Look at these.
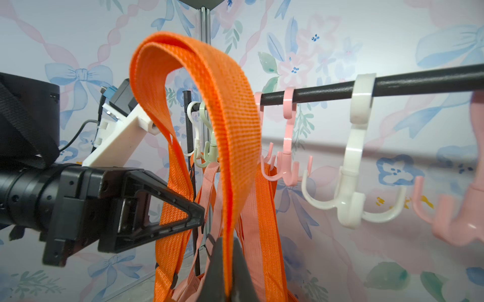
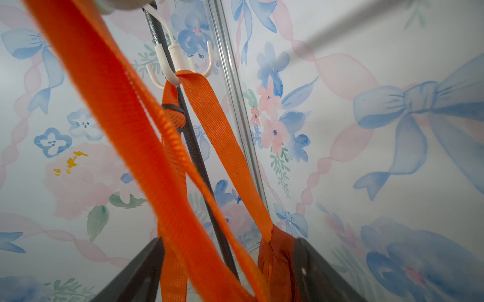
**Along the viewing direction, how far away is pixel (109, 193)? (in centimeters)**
The depth is 44.1 cm.

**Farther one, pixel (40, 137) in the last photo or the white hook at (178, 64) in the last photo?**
Pixel (40, 137) in the last photo is further.

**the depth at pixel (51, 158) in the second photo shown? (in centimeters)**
Roughly 38.8 cm from the viewpoint.

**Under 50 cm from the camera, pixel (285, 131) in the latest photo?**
Yes.

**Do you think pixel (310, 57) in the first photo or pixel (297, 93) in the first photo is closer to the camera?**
Looks like pixel (297, 93) in the first photo.

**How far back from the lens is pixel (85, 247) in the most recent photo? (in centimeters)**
Depth: 43.4 cm.

